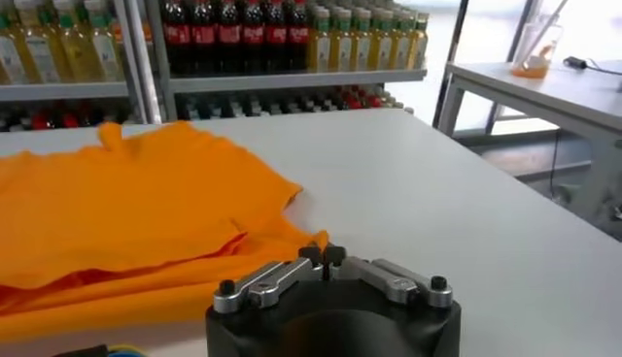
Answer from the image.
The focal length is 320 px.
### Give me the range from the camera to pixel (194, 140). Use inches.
17.1 in, roughly.

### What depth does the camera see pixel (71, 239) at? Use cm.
Approximately 27.6 cm.

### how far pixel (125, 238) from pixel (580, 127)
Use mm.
870 mm or so.

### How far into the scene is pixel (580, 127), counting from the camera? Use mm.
I'd say 696 mm.

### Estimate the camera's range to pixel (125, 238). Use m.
Roughly 0.279 m from the viewpoint.

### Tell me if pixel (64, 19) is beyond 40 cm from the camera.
Yes.

